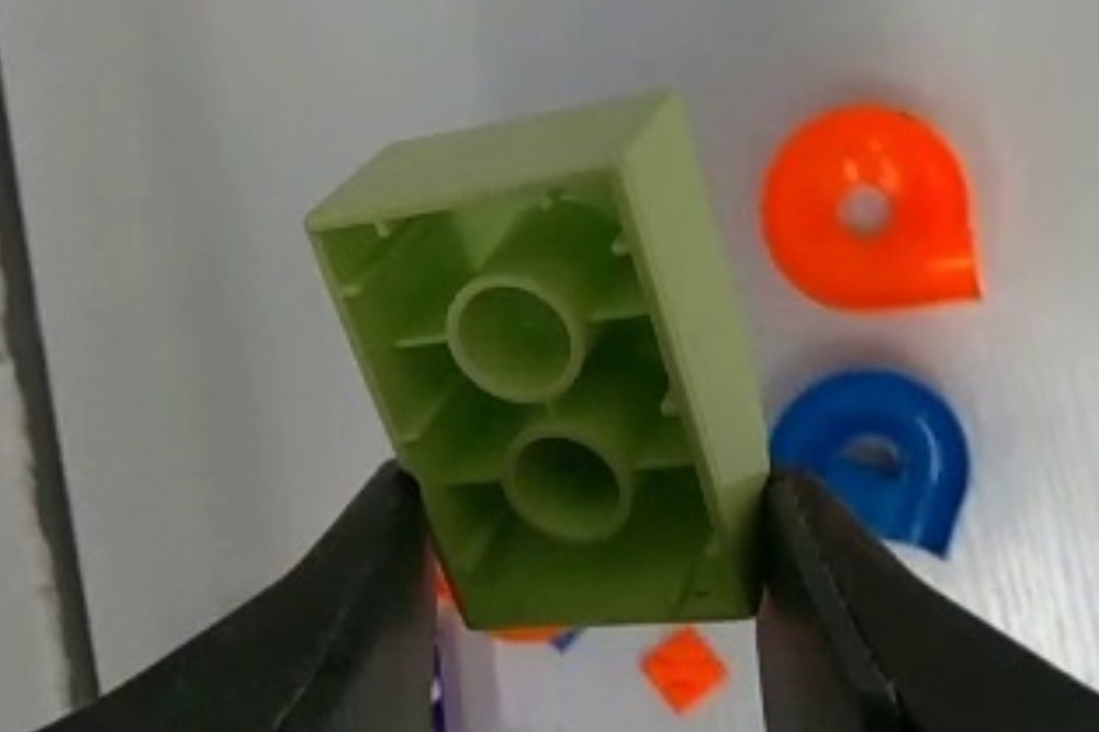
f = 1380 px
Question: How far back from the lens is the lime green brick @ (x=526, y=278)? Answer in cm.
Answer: The lime green brick @ (x=526, y=278) sits about 12.1 centimeters away.

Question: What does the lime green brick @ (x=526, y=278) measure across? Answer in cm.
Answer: Around 3.6 centimeters, I'd say.

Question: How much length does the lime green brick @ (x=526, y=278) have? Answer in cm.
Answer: I'd say 5.1 centimeters.

